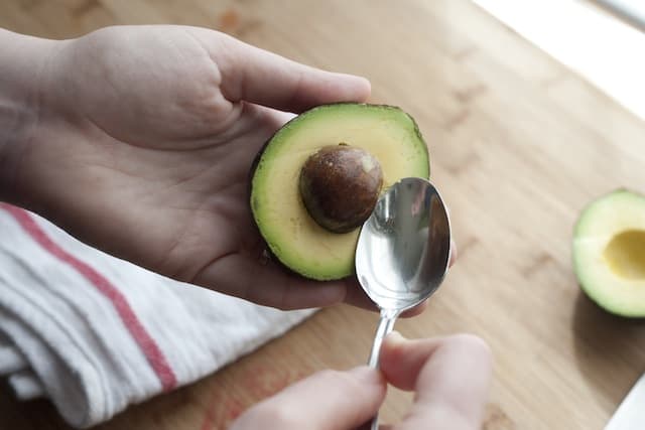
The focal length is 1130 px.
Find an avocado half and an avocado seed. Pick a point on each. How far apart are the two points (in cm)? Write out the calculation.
Avocado half: pixel (287, 169), depth ~ 47.0 cm
Avocado seed: pixel (341, 186), depth ~ 46.0 cm
Offset across the image ~ 2.3 cm
Depth offset = 47.0 - 46.0 = 1.0 cm
Distance = sqrt(offset across the image**2 + depth offset**2) = sqrt(2.3**2 + 1.0**2) = 2.5 cm
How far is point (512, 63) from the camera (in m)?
0.61
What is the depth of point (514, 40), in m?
0.61
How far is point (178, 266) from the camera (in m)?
0.50
